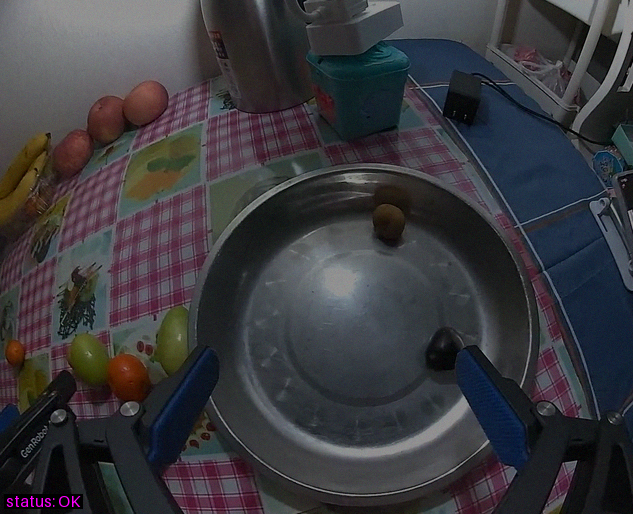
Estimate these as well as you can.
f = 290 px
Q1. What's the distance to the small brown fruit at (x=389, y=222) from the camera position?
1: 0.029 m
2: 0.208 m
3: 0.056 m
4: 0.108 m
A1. 2: 0.208 m

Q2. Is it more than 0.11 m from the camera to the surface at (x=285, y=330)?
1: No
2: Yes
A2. 2: Yes

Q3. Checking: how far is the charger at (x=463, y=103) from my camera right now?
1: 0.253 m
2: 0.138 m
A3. 1: 0.253 m

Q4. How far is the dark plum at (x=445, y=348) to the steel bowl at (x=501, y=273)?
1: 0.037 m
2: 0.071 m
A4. 2: 0.071 m

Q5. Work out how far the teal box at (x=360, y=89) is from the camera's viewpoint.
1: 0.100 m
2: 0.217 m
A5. 2: 0.217 m

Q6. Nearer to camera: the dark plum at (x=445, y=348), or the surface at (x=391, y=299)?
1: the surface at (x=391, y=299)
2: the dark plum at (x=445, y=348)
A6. 2: the dark plum at (x=445, y=348)

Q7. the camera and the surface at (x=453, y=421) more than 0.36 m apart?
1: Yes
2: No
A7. 2: No

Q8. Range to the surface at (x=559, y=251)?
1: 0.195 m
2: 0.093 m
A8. 1: 0.195 m

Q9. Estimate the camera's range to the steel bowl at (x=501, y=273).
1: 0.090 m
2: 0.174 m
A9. 2: 0.174 m

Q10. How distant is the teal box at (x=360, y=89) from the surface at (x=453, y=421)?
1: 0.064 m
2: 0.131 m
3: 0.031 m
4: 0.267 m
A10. 4: 0.267 m

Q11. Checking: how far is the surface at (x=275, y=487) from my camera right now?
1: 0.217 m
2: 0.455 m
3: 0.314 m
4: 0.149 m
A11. 4: 0.149 m

